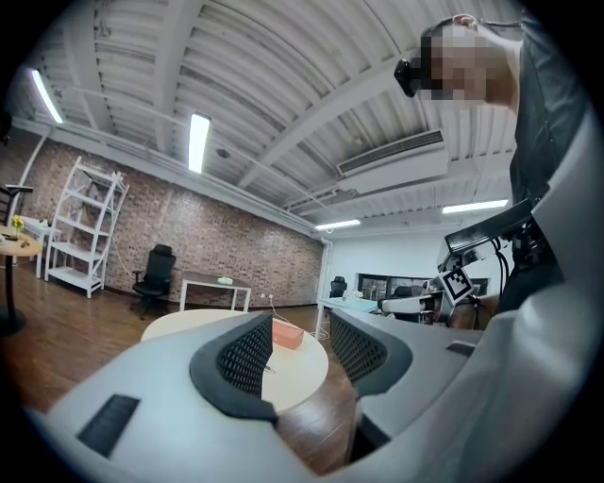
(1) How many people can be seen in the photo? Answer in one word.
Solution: One
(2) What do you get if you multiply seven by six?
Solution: Seven multiplied by six is forty-two.
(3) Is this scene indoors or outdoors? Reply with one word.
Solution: Indoors
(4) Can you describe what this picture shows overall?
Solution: This is a wide fisheye view of a large indoor room with a brick wall, a wooden floor and a white beamed ceiling with long lights. A pale gripper with two black, mesh-like fingers is in the foreground, in front of a round table with a reddish-orange box on it. Desks, office chairs and a white shelf stand further back, and a person with a blurred face is at the upper right.
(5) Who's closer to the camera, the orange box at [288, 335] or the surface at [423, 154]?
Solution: orange box at [288, 335]
